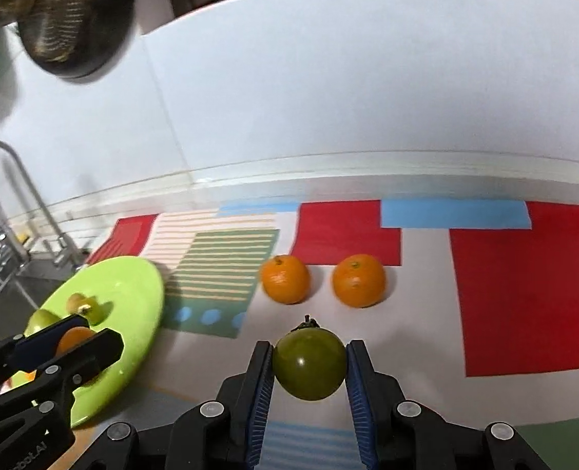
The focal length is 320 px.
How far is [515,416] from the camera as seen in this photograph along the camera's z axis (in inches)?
5.25

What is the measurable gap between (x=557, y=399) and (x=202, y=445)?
0.703 feet

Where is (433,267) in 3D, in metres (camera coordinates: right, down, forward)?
(0.123, 0.026, 0.250)

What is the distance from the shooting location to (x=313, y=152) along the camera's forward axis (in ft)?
1.09

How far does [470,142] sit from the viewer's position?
0.27m

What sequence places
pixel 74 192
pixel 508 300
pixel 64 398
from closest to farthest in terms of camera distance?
pixel 64 398 < pixel 508 300 < pixel 74 192

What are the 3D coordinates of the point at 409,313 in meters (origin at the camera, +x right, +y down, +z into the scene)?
(0.090, 0.058, 0.220)

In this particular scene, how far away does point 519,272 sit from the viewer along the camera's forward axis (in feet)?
0.70

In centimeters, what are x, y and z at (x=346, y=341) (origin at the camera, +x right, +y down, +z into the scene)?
(4.0, 7.6, 21.5)

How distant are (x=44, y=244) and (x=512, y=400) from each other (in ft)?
1.85

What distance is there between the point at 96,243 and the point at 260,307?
34.9cm

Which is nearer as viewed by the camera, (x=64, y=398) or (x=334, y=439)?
(x=64, y=398)

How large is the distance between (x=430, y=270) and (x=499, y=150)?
15.5 centimetres

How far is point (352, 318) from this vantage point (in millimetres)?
230

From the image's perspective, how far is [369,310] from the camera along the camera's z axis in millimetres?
232

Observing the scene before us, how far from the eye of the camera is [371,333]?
8.48 inches

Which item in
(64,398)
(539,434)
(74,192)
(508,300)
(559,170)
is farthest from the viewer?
(74,192)

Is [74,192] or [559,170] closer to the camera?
[559,170]

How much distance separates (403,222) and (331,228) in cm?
7.2

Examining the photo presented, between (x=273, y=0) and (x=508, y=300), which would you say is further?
(x=273, y=0)

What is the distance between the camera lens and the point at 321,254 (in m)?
0.29

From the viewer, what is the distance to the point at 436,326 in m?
0.20

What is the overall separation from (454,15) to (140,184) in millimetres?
436
